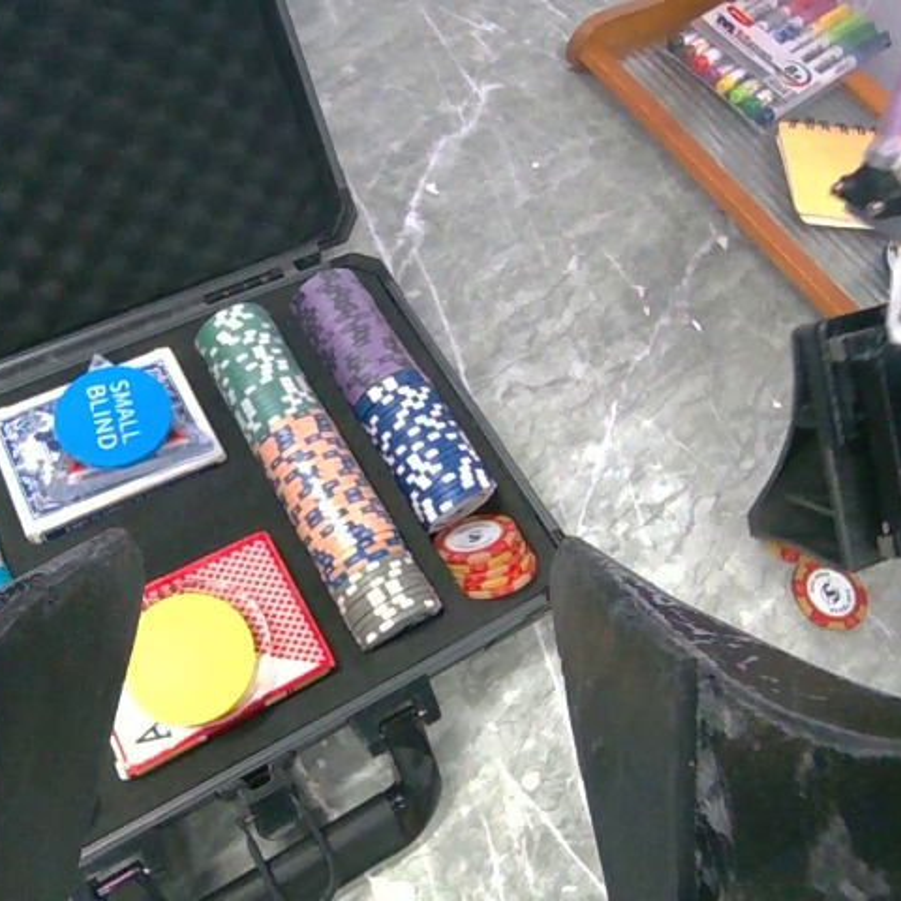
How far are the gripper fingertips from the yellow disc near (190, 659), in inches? My estimate: 7.1 in.
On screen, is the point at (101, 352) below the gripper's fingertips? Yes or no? No.
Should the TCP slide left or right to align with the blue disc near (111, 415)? Left, no doubt.
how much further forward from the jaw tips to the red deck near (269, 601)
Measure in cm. Approximately 8.4 cm.
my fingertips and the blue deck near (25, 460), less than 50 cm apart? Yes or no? yes
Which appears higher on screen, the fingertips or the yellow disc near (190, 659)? The fingertips are higher in the 2D image.
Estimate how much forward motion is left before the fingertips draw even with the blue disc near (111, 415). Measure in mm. About 152 mm, forward only.
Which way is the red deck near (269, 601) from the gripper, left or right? From what I can see, left.
